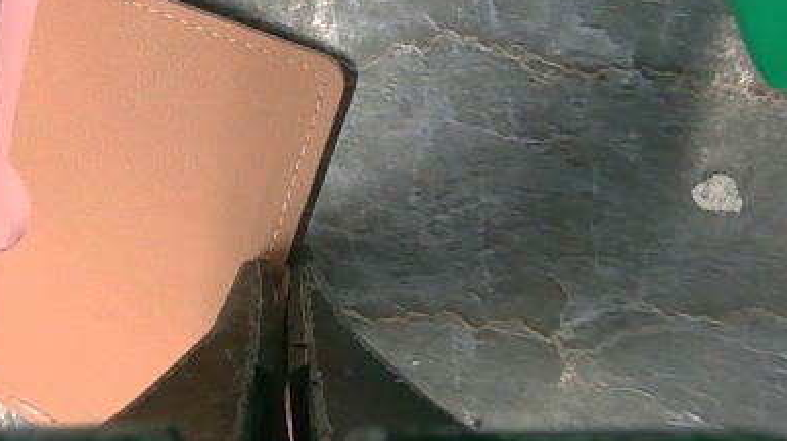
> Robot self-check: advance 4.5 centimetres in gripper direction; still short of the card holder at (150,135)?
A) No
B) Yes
A
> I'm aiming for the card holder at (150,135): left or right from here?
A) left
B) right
A
